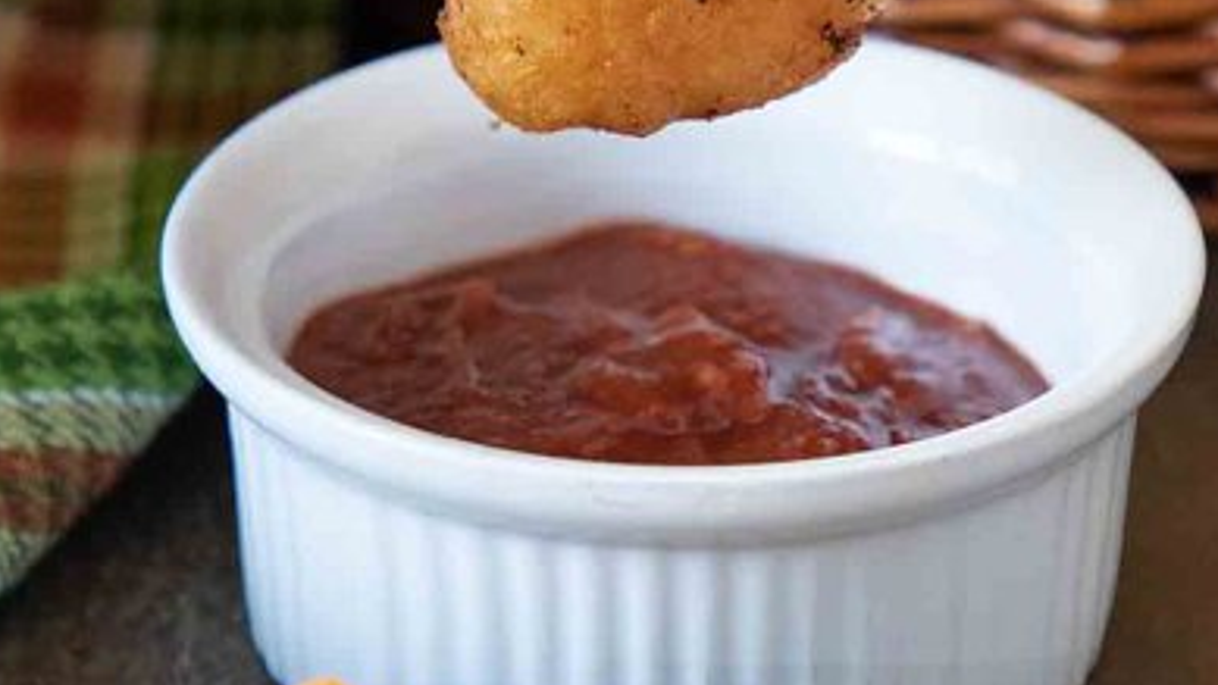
Between the white ramekin at (699, 552) and the surface at (1185, 86), what's closest to the camera? Answer in a sentence. -> The white ramekin at (699, 552) is nearer the lens.
From where this photo was taken, how far away is the surface at (446, 401)? I need it in cm. Tell me briefly. -> Roughly 34.8 centimetres from the viewpoint.
Depth reading at the surface at (7, 405)? I need it in cm. Answer in a sentence. -> I'd estimate 36.7 centimetres.
Estimate how far from the lens the surface at (837, 139) is. I need it in cm. Answer in a sentence. -> The surface at (837, 139) sits about 38.0 centimetres away.
Let me check the distance from the surface at (837, 139) to the white ramekin at (699, 552). I need it in cm. Tell me briefly. -> About 6.2 centimetres.
